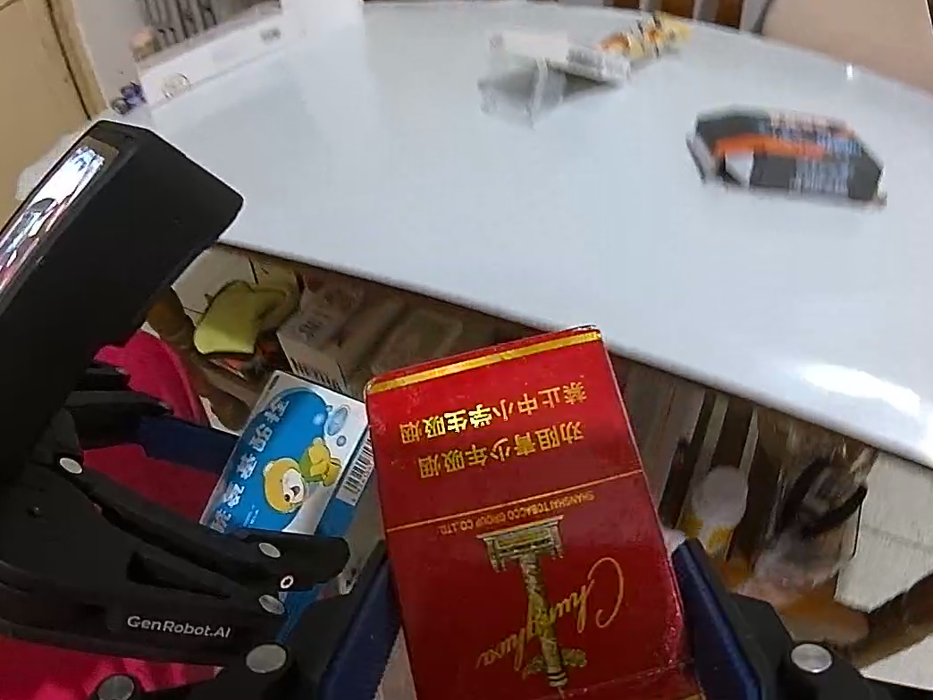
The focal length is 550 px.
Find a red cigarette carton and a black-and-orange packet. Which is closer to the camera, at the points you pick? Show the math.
Red cigarette carton: pixel (534, 550), depth ≈ 10.3 cm
Black-and-orange packet: pixel (789, 156), depth ≈ 22.2 cm
Comparison: 10.3 < 22.2
Closer to the camera: red cigarette carton
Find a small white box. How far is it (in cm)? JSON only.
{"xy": [543, 67], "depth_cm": 27.2}
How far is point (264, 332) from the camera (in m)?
0.581
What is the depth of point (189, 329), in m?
0.625
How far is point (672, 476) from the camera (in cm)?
48.6
